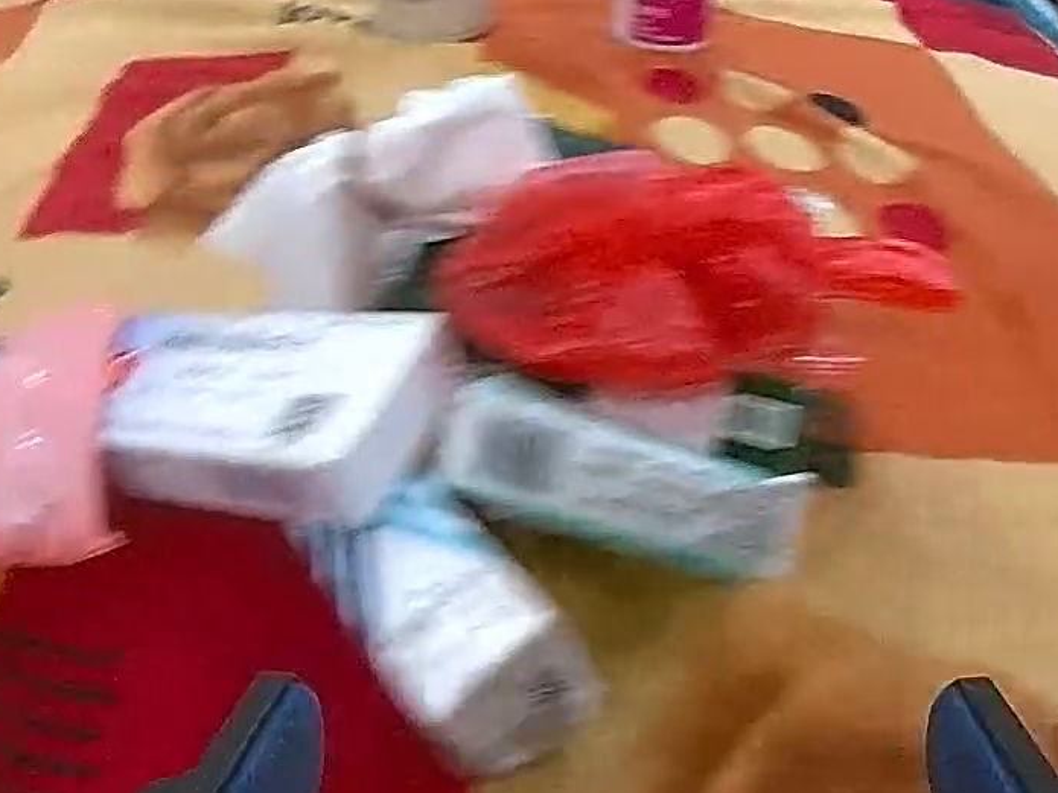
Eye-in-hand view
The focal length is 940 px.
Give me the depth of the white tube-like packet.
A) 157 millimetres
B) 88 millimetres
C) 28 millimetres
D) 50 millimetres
A
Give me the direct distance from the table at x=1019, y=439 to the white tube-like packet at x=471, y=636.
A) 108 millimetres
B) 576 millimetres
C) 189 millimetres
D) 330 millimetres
C
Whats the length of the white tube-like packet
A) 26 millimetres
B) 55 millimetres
B
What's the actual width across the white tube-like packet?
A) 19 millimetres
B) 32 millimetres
B
